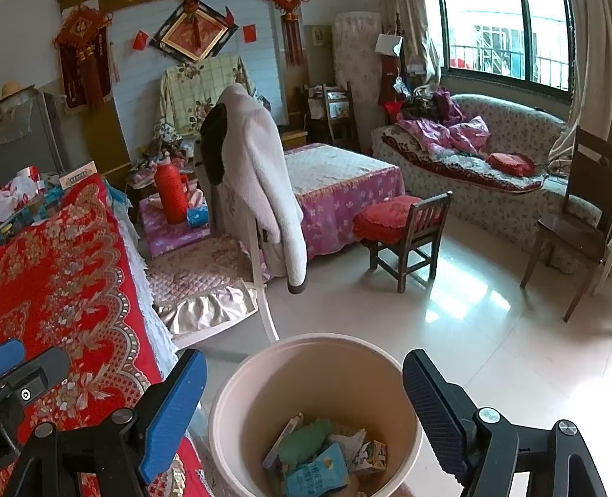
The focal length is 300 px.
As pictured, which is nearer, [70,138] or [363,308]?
[363,308]

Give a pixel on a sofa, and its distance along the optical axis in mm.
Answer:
[484,168], 1872 mm

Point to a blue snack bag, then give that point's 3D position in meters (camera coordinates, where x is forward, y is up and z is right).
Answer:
(314,475), at (0.380, -0.357, 0.016)

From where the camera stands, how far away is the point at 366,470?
1.232 feet

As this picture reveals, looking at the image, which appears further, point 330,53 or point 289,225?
point 330,53

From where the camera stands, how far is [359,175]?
172.0cm

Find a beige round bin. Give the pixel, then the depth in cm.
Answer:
(268, 382), 43.3 cm

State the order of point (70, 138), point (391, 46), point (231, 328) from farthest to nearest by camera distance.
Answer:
point (391, 46) → point (70, 138) → point (231, 328)

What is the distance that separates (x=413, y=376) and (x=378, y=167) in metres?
1.85

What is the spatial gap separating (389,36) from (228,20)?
64.38 inches

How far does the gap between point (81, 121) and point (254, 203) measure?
8.198ft

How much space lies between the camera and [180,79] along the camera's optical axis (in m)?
2.31

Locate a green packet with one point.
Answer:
[307,437]

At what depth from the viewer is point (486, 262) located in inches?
64.23

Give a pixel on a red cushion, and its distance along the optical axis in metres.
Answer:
(400, 231), 1.319 metres

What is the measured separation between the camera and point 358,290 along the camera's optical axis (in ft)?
5.05

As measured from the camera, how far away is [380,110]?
3.00 meters

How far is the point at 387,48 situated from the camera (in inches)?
100.37

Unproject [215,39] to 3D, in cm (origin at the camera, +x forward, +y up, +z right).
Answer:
(239.3, 211.6, -86.9)

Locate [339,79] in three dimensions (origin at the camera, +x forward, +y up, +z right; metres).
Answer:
(3.082, 1.963, 0.393)

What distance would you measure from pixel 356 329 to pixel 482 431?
4.262 feet

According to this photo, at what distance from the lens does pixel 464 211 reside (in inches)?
79.42
